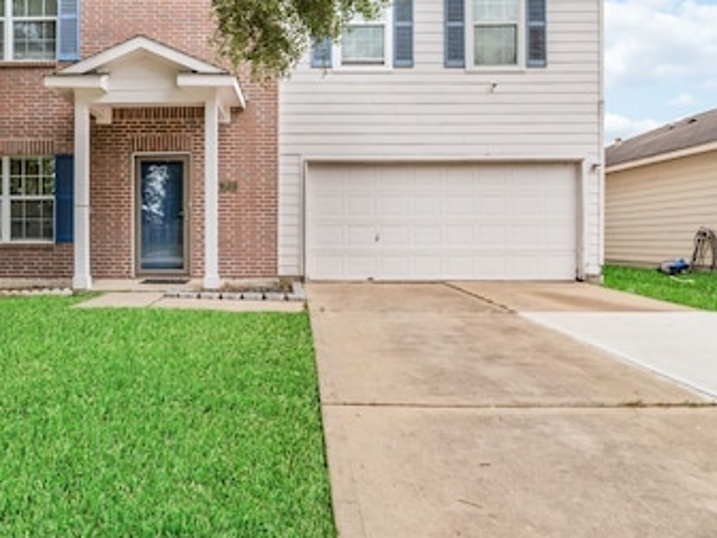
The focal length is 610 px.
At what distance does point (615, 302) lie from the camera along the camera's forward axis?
858 centimetres

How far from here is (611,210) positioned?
17903mm

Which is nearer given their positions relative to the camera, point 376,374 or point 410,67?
point 376,374

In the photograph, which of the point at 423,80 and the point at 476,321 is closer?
the point at 476,321

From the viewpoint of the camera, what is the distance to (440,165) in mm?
10860

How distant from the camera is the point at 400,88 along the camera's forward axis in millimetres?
10589

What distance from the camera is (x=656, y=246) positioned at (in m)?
15.8

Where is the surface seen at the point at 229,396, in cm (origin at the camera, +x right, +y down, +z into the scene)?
(-80, 77, 369)

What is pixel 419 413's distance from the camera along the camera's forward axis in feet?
11.9

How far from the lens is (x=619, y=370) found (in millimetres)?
4739

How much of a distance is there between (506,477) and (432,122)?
859 cm

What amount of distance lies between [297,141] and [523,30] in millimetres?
4315

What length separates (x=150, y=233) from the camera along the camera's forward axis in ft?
32.4

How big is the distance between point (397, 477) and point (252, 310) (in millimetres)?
4596

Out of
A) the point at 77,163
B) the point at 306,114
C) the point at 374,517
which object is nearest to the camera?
the point at 374,517

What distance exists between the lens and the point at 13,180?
9.44 m

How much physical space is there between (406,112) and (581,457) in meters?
8.37

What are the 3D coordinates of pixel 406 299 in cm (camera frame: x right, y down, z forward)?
(59, 40, 843)

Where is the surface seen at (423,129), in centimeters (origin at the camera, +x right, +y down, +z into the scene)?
(106, -244, 1067)

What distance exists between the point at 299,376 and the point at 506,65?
838 centimetres

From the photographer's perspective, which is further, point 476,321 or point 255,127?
point 255,127

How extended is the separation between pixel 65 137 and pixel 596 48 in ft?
29.8

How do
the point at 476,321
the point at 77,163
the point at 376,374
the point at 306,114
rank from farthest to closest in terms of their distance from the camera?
the point at 306,114 > the point at 77,163 > the point at 476,321 > the point at 376,374
